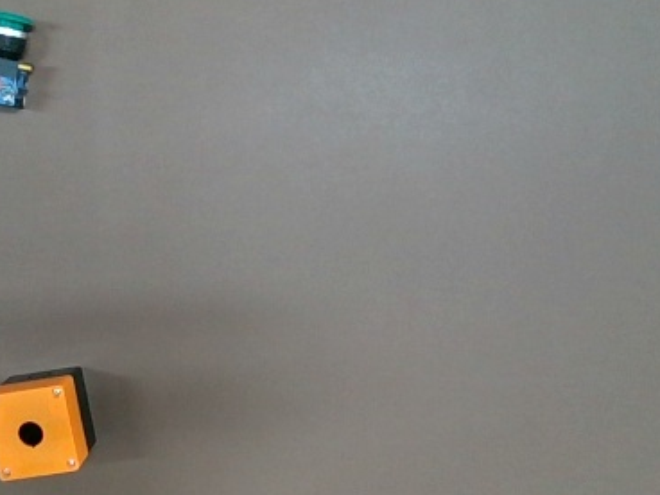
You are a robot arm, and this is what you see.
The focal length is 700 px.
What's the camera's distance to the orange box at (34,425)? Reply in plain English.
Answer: The orange box at (34,425) sits 58.2 centimetres from the camera.
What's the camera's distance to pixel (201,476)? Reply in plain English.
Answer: Pixel (201,476) sits 65.3 centimetres from the camera.
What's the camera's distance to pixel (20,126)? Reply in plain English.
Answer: Pixel (20,126) sits 60.5 centimetres from the camera.
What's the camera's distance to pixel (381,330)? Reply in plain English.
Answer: Pixel (381,330) sits 65.2 centimetres from the camera.
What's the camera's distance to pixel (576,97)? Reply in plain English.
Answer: Pixel (576,97) sits 64.5 centimetres from the camera.
